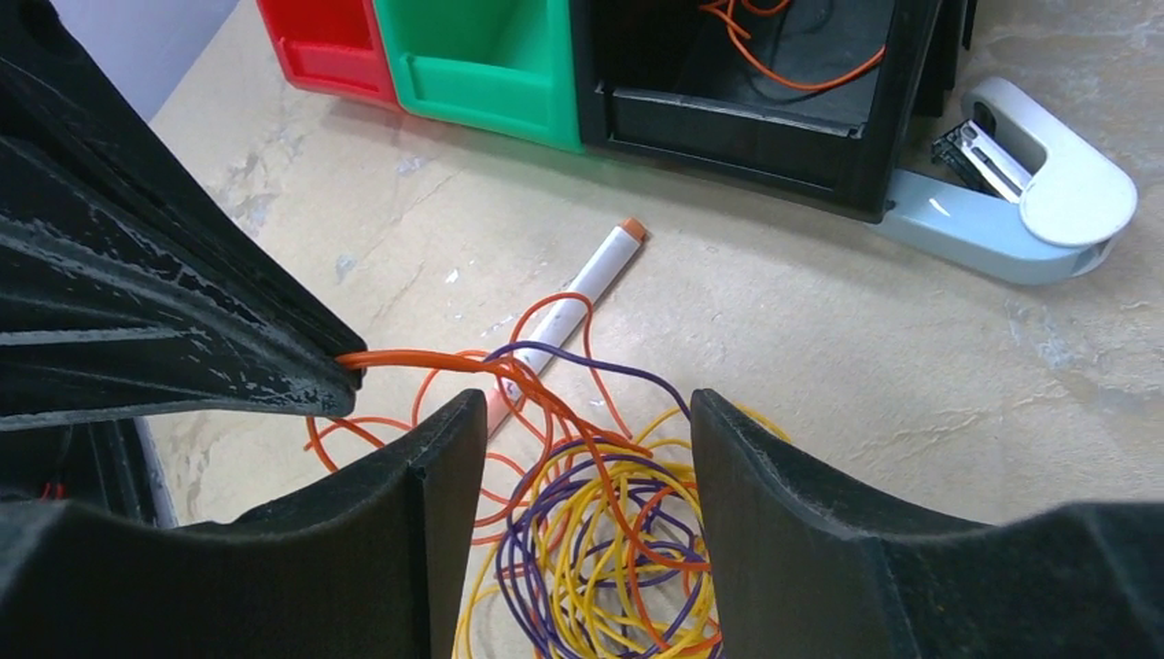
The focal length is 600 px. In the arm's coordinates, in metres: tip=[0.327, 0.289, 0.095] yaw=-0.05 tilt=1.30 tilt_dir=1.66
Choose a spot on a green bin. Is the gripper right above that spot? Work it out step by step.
Green bin: at (446, 62)
Spot straight below the gripper: (693, 453)
Gap right in the image ≈ -0.089 m
Gap up in the image ≈ 0.181 m
Image right, in the arm's axes = (cos(yaw), sin(yaw)) = (cos(-0.05), sin(-0.05)) = (0.999, -0.050)
Image up, in the arm's axes = (-sin(yaw), cos(yaw)) = (0.050, 0.999)
Move = gap right · image right + gap up · image up = -0.089 · (0.999, -0.050) + 0.181 · (0.050, 0.999) = (-0.080, 0.185) m
Target = tip + move = (0.327, 0.289) + (-0.080, 0.185) = (0.247, 0.474) m
Distance to move = √((-0.080)² + 0.185²) = 0.202 m
Lined up (within 0.02 m)? 0.202 ≥ 0.02, so no
